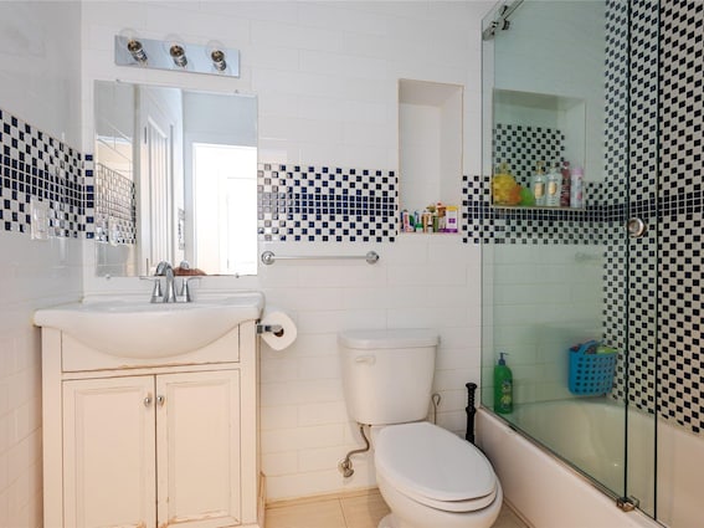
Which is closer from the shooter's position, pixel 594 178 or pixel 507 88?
pixel 594 178

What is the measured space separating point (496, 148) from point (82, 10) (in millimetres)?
1857

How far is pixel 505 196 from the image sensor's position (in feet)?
5.85

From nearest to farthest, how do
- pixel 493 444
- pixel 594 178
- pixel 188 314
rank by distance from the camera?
pixel 188 314, pixel 594 178, pixel 493 444

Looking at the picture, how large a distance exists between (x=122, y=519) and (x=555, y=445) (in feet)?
5.08

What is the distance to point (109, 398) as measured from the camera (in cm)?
126

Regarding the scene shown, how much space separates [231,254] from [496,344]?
1.32 m

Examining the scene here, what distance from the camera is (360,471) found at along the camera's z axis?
1.79 metres

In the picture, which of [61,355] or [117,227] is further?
[117,227]

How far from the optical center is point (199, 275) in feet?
5.39

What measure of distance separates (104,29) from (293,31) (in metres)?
0.75

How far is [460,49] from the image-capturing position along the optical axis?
188 centimetres

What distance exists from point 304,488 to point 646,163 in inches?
72.2

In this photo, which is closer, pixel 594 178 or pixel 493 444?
pixel 594 178

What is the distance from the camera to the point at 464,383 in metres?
1.90

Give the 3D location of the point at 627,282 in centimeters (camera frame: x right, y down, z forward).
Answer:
(87, 6, 119)

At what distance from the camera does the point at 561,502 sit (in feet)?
4.34

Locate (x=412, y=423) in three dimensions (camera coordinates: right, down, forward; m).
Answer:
(0.25, 0.66, 1.59)

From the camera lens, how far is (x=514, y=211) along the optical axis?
1747mm

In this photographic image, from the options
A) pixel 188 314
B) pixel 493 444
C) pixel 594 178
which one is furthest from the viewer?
pixel 493 444

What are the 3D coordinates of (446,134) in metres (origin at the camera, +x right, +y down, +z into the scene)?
(0.49, -0.67, 1.98)

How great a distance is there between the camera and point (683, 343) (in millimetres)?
1512

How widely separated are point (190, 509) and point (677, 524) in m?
1.59
